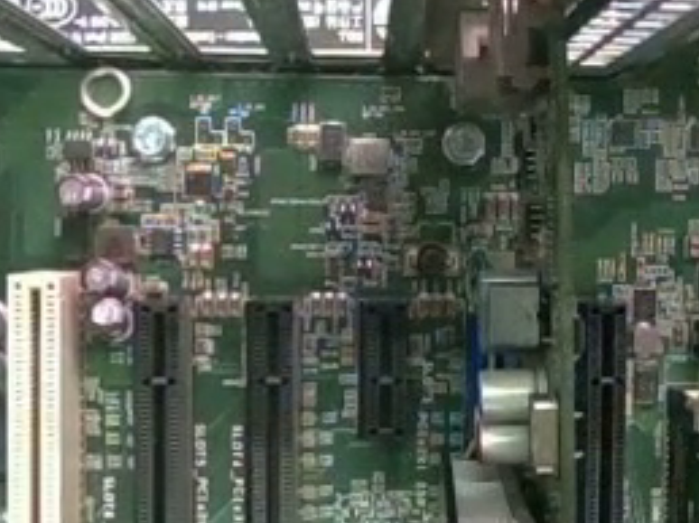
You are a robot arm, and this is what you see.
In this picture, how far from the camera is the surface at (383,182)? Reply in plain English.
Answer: Its depth is about 8.0 inches.
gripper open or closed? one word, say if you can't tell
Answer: Unclear
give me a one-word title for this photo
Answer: Motherboard
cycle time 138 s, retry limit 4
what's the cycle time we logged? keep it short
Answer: 138 s
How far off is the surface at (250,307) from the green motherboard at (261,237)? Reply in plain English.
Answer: Just about 0.5 inches.
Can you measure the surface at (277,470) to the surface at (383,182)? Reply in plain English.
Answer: Estimated: 2.3 inches.
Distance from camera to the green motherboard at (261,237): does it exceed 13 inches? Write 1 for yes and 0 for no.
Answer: 0
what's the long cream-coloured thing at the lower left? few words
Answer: a white expansion slot
